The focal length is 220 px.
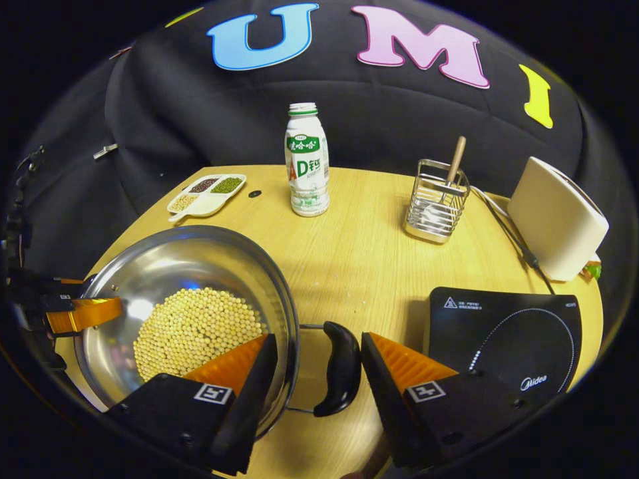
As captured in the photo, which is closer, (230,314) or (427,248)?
(230,314)

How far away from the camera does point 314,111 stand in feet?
0.797

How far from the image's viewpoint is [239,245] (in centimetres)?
18.9

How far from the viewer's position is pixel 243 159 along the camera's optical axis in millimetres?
625

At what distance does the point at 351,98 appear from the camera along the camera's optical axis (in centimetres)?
44.3

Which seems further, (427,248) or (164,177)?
(164,177)

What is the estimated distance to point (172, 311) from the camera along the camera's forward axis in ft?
0.633

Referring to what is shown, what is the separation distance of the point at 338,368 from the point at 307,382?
9.0 cm

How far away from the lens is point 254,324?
0.186 meters

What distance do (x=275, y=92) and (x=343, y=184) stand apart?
1.213 feet

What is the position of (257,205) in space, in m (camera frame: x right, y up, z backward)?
(-0.122, 0.075, -0.403)

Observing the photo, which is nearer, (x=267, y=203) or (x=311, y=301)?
(x=311, y=301)

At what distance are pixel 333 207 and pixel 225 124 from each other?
1.594ft

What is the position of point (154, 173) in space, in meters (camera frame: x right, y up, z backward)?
(-0.617, 0.285, -0.588)

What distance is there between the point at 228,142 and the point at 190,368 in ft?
2.214

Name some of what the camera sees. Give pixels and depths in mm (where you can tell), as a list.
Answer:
- pot (190,259): 212 mm
- white bottle (307,162): 287 mm
- table (370,266): 274 mm
- wire utensil rack (436,199)
- white appliance (556,219)
- black induction cooktop (503,339)

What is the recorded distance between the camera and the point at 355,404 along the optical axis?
138 millimetres

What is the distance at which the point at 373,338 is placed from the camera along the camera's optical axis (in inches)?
4.89
